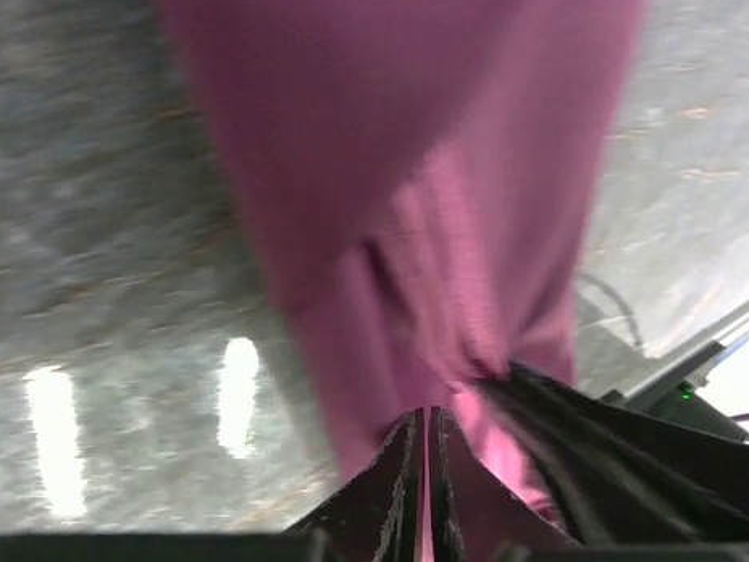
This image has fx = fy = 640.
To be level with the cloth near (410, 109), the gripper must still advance two centimetres.
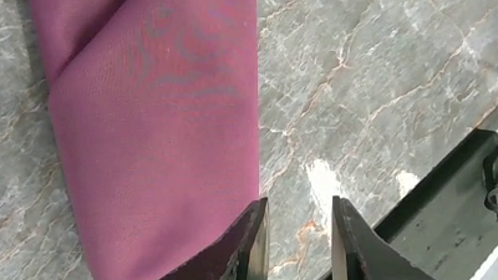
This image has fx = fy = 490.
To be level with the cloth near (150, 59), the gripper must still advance six centimetres.
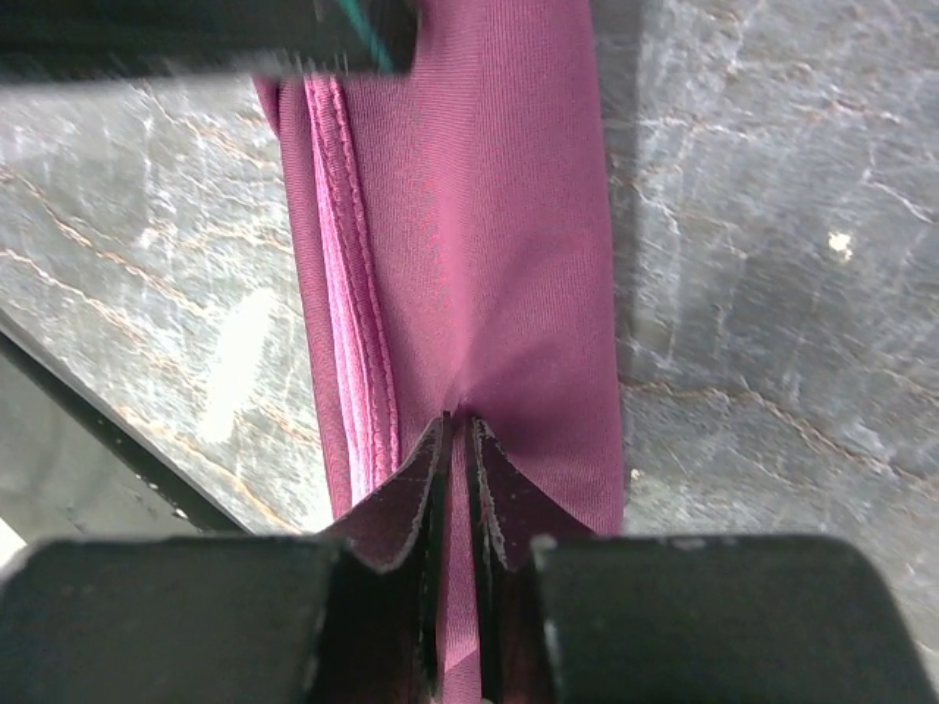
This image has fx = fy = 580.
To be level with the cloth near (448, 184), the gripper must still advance three centimetres.
